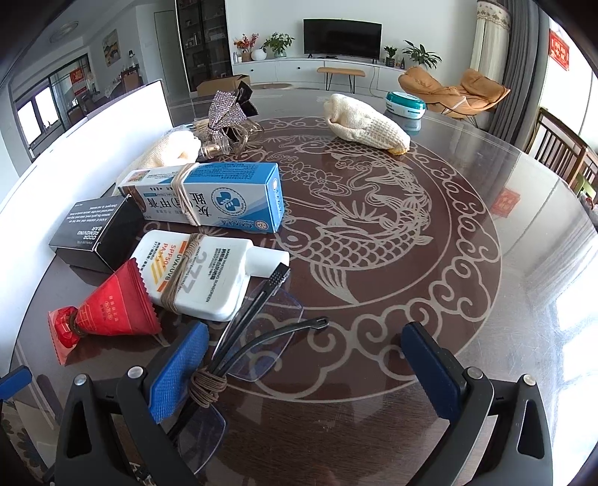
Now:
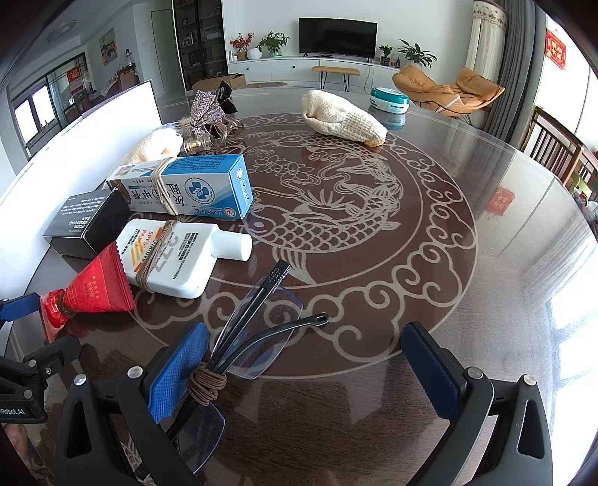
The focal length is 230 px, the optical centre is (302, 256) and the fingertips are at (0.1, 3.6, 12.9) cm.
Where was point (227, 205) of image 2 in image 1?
[260, 218]
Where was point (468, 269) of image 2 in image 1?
[495, 283]
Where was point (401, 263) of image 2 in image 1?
[437, 279]
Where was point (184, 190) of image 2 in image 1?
[210, 200]
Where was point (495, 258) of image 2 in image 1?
[517, 270]
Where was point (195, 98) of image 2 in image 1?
[214, 98]
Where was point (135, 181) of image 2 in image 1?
[152, 188]
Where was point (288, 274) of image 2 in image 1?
[329, 293]
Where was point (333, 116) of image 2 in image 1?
[358, 123]
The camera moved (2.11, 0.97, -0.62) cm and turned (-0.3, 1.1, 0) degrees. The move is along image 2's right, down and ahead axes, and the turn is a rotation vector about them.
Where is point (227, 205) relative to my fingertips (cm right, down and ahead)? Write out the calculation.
In image 1: (260, 218)
Lens distortion: too large to triangulate
Depth ≈ 14.7 cm
Right of the camera ≈ -5.1 cm
Down from the camera ≈ -3.4 cm
From the fingertips = (right, down, depth) - fingertips = (-5.1, -3.4, 14.7) - (0.1, 3.6, 12.9) = (-5.2, -7.0, 1.8) cm
Between the fingers? no
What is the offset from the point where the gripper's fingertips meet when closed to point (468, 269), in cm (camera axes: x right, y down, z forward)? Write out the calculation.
In image 1: (495, 283)
Lens distortion: too large to triangulate
Depth ≈ 13.5 cm
Right of the camera ≈ 12.0 cm
Down from the camera ≈ 0.9 cm
From the fingertips = (right, down, depth) - fingertips = (12.0, 0.9, 13.5) - (0.1, 3.6, 12.9) = (11.9, -2.7, 0.6) cm
Between the fingers? no
